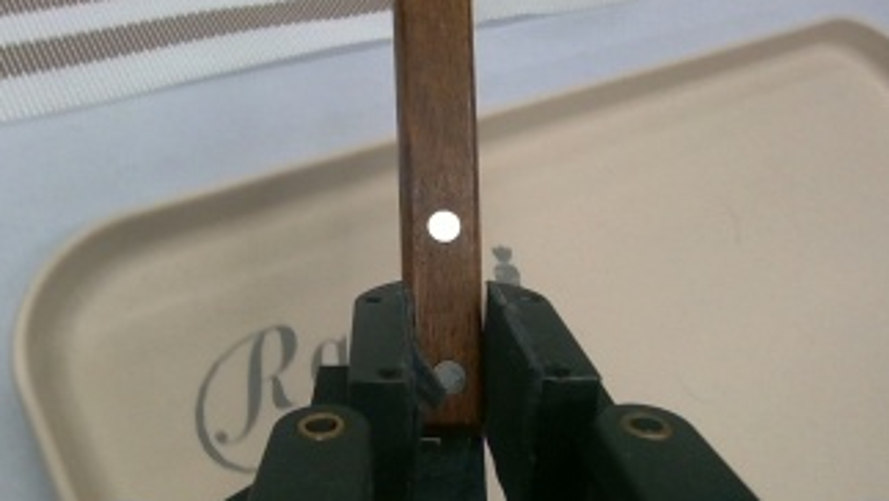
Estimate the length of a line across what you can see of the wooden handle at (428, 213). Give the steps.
Real size ≈ 1.3 cm
Edge pixels: (400, 215), (477, 212)
Apparent size = √((477 − 400)² + (215 − 212)²) = 77 px
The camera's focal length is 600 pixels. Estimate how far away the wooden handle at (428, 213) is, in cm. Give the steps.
Depth = focal length × real size / apparent size = 600 × 1.3 / 77 = 10.1 cm
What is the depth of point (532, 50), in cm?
22.7
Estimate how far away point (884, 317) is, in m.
0.217
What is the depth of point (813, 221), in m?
0.227
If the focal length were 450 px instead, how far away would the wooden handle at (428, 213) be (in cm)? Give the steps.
Depth = focal length × real size / apparent size = 450 × 1.3 / 77 = 7.6 cm
